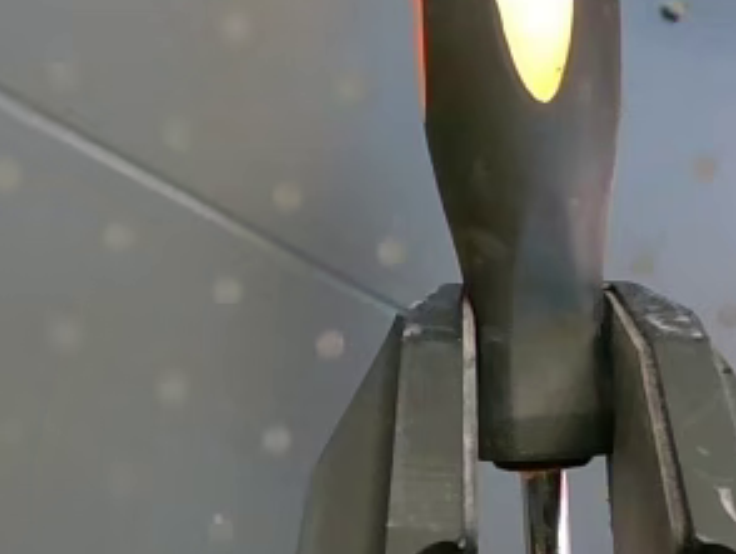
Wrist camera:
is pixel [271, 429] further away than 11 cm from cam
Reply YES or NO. YES
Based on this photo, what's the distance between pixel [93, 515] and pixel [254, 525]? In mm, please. 34 mm
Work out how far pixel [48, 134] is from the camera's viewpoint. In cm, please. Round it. 20 cm
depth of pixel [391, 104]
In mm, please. 200 mm
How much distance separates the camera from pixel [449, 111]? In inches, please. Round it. 5 in
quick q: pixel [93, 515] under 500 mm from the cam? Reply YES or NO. YES
